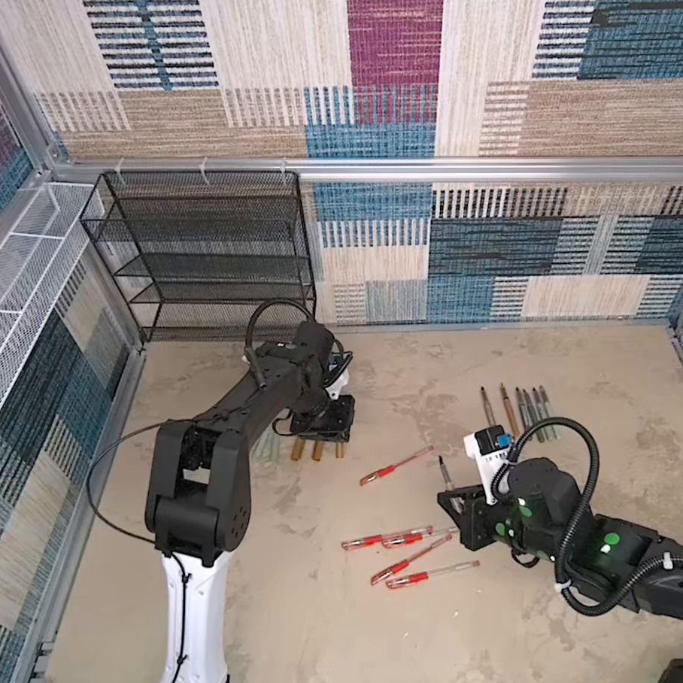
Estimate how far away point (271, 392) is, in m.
0.689
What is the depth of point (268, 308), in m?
0.920
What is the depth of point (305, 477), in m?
1.002
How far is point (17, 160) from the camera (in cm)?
89.6
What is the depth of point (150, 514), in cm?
58.6
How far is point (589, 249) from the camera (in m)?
1.126
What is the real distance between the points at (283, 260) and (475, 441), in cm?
61.7
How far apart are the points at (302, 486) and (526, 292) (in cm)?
62.0
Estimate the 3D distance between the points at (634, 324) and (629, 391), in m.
0.217
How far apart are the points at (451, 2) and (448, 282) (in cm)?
51.3
